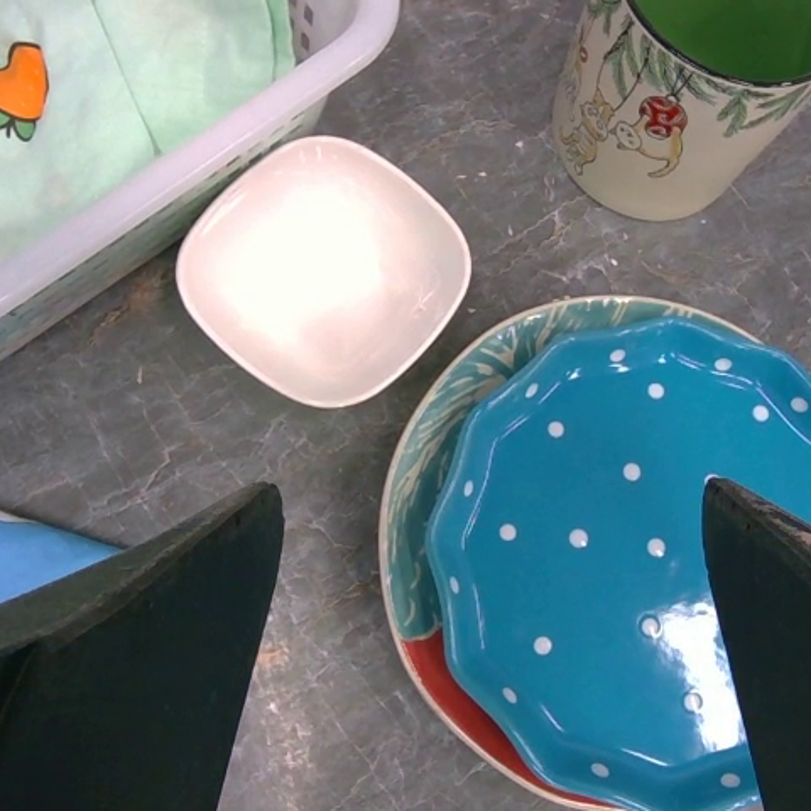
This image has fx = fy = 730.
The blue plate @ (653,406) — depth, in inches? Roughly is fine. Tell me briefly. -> The depth of the blue plate @ (653,406) is 13 in.
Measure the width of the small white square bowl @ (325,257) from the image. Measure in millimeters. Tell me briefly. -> The width of the small white square bowl @ (325,257) is 103 mm.
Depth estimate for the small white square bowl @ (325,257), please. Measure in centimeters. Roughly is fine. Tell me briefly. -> The camera is separated from the small white square bowl @ (325,257) by 31 cm.
